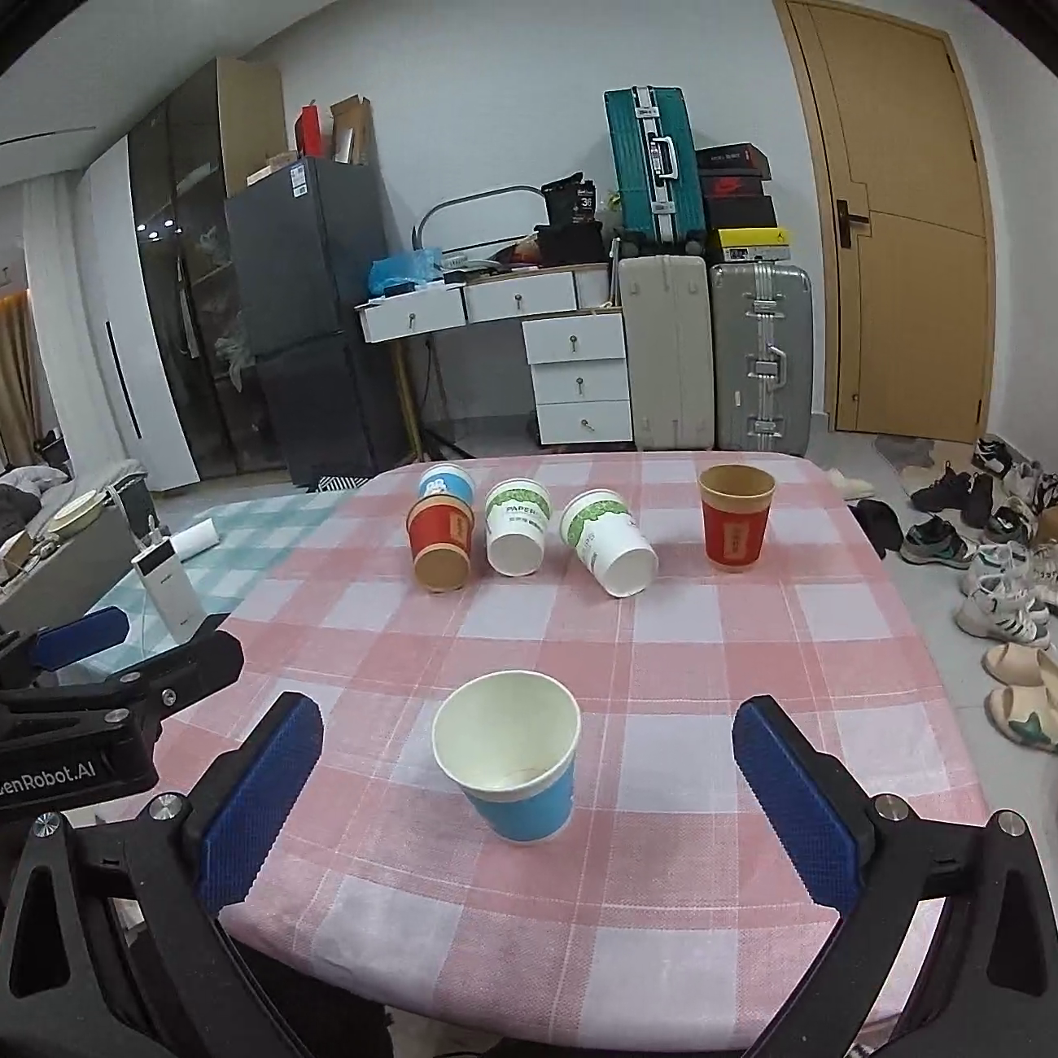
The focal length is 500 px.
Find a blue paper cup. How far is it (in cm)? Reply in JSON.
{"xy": [443, 479], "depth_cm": 57.0}
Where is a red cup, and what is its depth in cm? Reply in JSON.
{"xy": [728, 509], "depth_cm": 41.0}
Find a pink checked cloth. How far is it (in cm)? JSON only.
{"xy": [665, 924], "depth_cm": 19.9}
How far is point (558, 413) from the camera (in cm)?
182.2
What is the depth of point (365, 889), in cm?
23.4
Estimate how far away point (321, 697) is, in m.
0.381
